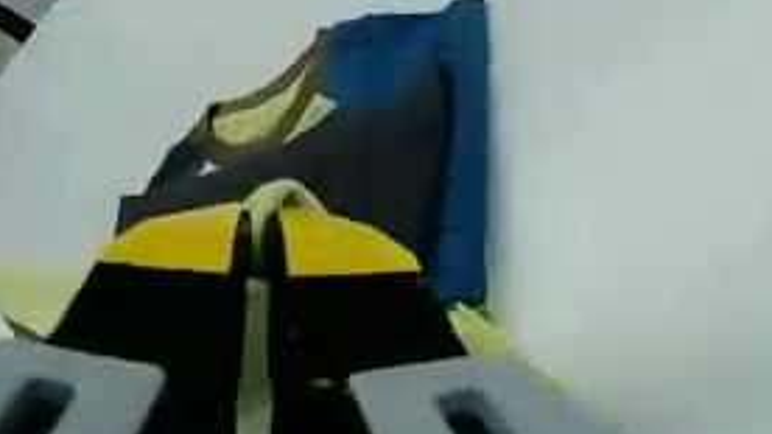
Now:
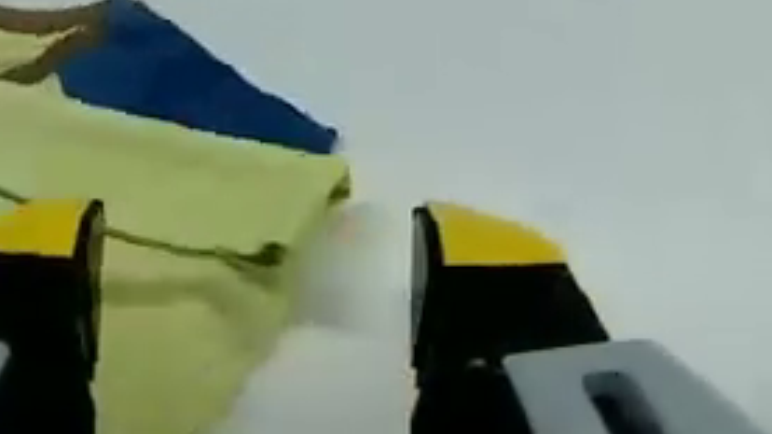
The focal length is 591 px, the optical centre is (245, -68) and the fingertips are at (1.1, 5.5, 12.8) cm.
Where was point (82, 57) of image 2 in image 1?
[329, 74]
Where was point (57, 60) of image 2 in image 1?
[311, 89]
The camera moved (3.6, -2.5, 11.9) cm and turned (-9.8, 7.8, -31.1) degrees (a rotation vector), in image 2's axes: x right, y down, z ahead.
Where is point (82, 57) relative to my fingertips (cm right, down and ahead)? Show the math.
In image 1: (329, 74)
Lens distortion: small
Without the rotation = (329, 74) rotated by (9.8, -7.8, 31.1) degrees = (194, -24)
Parallax in x = 194 − 82 = 112 px
Pixels from centre = 194 − 245 = -51 px
Depth = (focal length × move right − pixels from centre × move ahead) ÷ parallax = (591 × 3.6 − (-51) × 11.9) ÷ 112 = (2127.6 − (-606.9)) ÷ 112 = 2734.5 ÷ 112 = 24.4 cm
Right of the camera ≈ -7.1 cm
Down from the camera ≈ 5.4 cm
Offset = (right, down, depth) − fingertips = (-7.1, 5.4, 24.4) − (1.1, 5.5, 12.8) = (-8.2, -0.1, 11.6) cm
Between the fingers? no
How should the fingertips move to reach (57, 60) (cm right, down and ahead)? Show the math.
In image 1: (311, 89)
Lens distortion: too large to triangulate
Depth by eye ≈ 24.4 cm
Right of the camera ≈ -8.2 cm
Down from the camera ≈ 5.5 cm
Offset = (right, down, depth) − fingertips = (-8.2, 5.5, 24.4) − (1.1, 5.5, 12.8) = (-9.3, 0.0, 11.6) cm
Between the fingers? no
